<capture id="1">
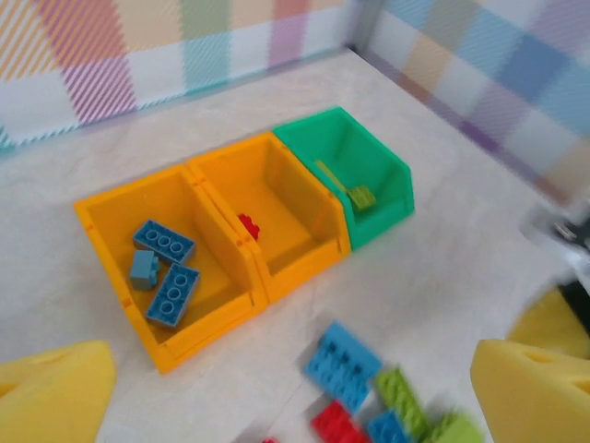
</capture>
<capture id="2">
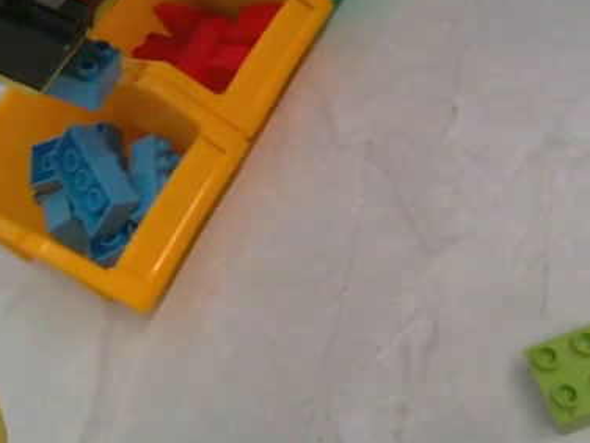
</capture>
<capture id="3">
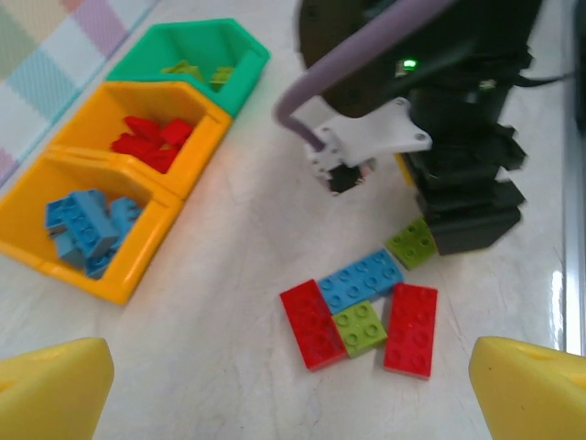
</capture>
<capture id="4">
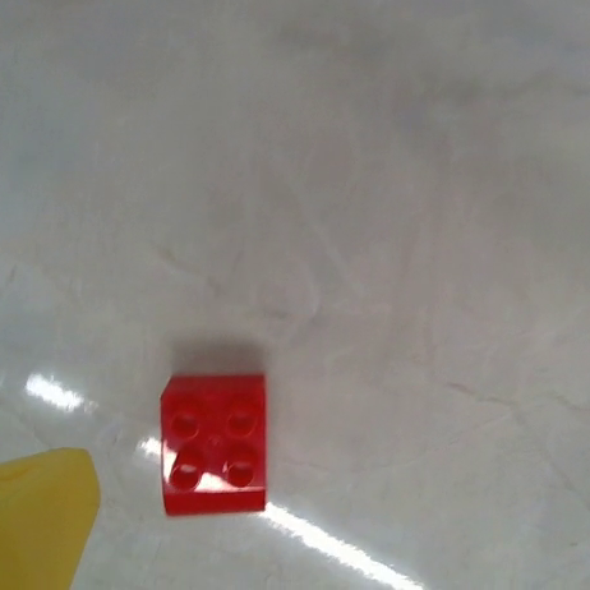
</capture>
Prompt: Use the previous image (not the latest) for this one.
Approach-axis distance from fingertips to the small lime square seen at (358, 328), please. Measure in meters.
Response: 0.139 m

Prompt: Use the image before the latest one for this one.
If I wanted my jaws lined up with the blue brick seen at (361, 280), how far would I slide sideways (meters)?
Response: 0.059 m right

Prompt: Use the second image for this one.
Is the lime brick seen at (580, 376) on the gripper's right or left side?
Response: right

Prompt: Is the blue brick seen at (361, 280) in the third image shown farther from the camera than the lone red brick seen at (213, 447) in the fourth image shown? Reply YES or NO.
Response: YES

